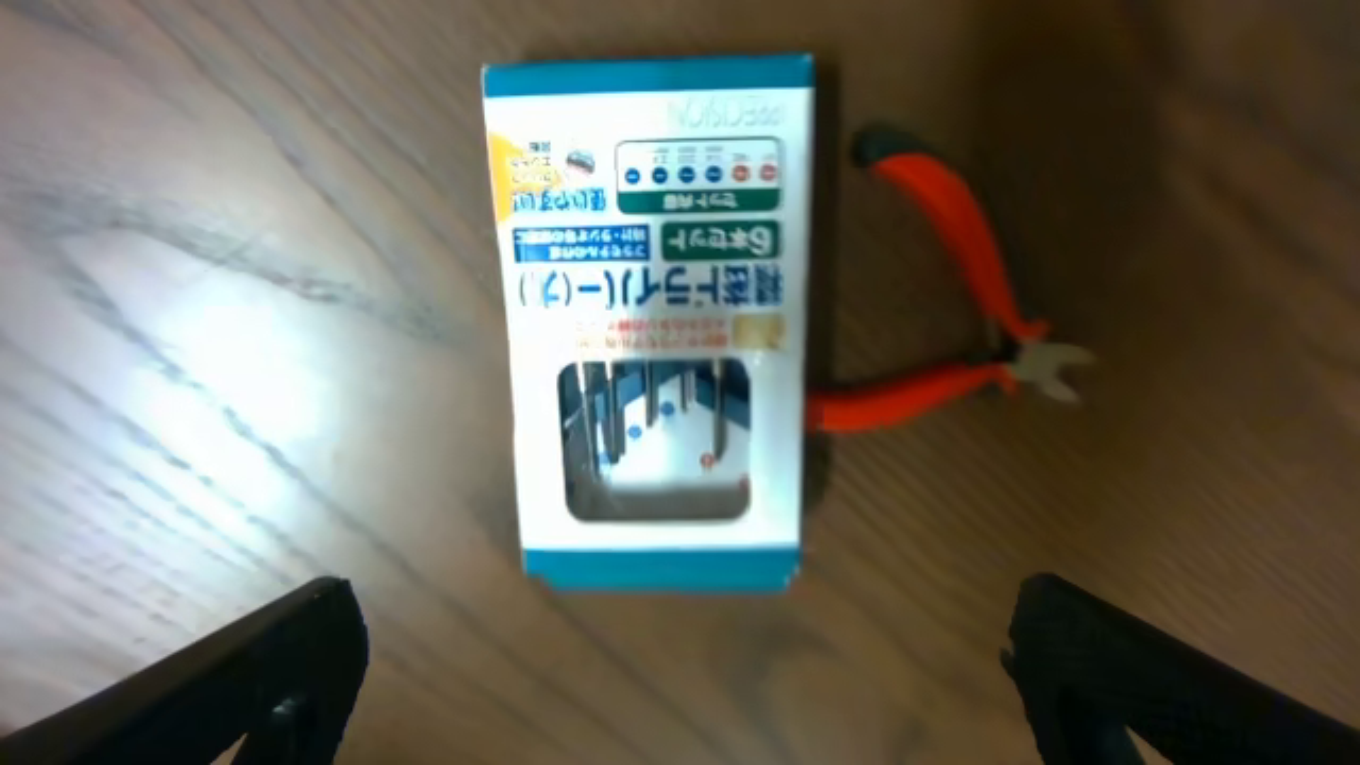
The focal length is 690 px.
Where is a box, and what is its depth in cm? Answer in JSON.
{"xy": [649, 149], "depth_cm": 15.7}
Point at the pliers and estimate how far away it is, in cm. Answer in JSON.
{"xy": [872, 406], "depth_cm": 20.5}
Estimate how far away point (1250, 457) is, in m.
0.240
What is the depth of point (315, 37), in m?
0.167
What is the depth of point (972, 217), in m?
0.193
